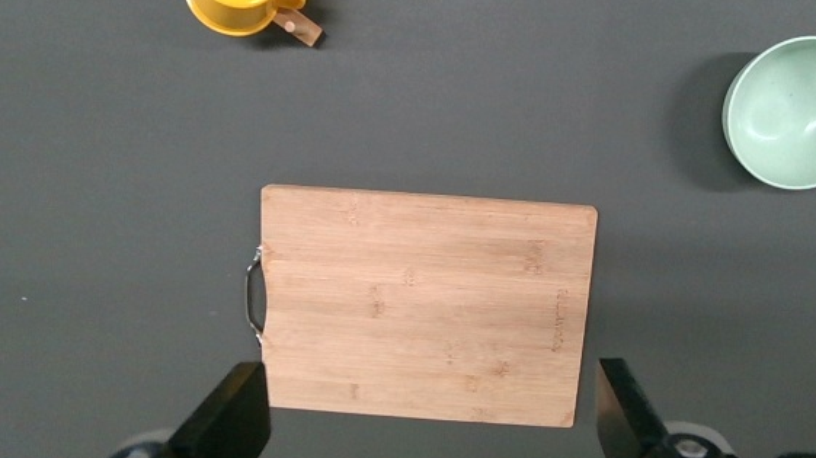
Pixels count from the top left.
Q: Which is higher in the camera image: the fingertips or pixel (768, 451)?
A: The fingertips are higher in the camera image.
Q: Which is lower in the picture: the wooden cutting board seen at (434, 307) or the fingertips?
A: In the picture, the fingertips appear lower than the wooden cutting board seen at (434, 307).
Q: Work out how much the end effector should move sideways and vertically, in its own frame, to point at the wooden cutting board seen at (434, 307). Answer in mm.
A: The gripper should go 27mm left and 100mm down.
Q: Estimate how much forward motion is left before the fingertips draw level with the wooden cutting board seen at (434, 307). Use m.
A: Something like 0.405m.
